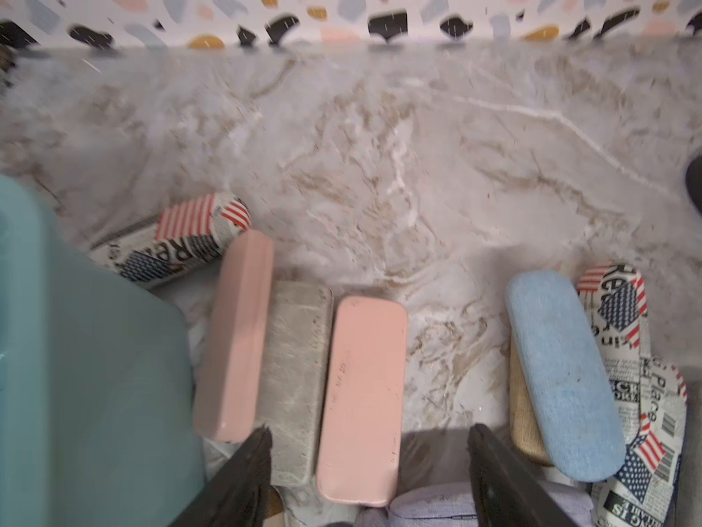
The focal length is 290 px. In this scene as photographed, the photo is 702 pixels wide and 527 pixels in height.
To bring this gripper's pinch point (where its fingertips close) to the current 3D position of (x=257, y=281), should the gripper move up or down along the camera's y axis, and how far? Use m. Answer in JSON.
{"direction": "up", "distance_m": 0.039}

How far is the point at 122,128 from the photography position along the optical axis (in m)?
0.372

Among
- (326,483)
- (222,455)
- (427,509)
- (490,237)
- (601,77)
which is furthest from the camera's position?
(601,77)

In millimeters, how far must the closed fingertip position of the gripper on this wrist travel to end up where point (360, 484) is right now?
183

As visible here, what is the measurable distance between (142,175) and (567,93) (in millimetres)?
545

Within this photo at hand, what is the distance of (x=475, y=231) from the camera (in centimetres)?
33.2

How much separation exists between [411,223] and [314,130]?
0.535 ft

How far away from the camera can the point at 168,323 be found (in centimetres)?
25.9

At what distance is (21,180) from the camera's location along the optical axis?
35.1cm

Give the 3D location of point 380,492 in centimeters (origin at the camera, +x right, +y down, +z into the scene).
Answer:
(2.4, 17.4, 23.4)

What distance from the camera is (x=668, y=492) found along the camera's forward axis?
0.233 metres

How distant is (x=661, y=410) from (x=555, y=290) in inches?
5.57

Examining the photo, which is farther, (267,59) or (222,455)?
(267,59)

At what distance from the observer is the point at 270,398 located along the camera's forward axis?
0.252 m

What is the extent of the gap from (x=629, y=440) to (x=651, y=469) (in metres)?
0.049

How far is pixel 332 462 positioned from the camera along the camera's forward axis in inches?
9.45

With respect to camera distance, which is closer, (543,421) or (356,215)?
(543,421)

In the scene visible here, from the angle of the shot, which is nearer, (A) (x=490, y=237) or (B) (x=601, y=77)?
(A) (x=490, y=237)

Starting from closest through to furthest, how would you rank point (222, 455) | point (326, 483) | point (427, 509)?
1. point (427, 509)
2. point (326, 483)
3. point (222, 455)

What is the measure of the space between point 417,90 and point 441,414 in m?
0.367

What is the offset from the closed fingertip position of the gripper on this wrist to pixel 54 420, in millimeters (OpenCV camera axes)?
(-128, 7, 35)

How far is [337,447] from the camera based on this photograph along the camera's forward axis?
24.4 cm

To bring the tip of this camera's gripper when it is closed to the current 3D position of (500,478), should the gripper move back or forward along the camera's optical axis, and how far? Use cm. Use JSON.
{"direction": "back", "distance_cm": 2.5}

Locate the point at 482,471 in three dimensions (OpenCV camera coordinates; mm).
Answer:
(37, 55, 79)

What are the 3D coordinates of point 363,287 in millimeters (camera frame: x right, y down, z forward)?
(15, 25, 313)

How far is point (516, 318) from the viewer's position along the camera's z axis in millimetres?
246

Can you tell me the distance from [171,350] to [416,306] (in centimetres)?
22.6
